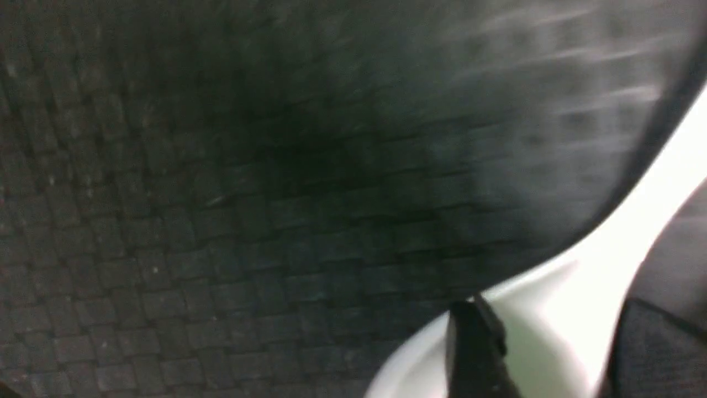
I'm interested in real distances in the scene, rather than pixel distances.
### Distance from the point at (178, 293) to the point at (653, 264)? Roughly is fine.
About 13 cm

### Checking: how far is the point at (178, 293) from my camera right now? Roughly is fine.
About 14 cm

### Report the depth value at the point at (149, 218). Roughly is fine.
About 14 cm

### How far does the camera sit from the point at (681, 64)? Roughly is fine.
About 12 cm

### Judging from the image, how far is the point at (681, 64) from the point at (66, 80)? Roughly is fine.
About 15 cm

### How far is the point at (671, 56) from me, looking through this camera? Roughly is fine.
About 12 cm

